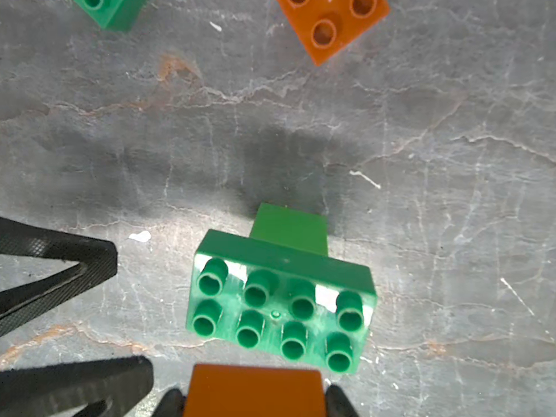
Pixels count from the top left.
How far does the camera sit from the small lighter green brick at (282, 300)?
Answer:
12.9cm
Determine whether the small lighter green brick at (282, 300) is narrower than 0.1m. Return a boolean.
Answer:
true
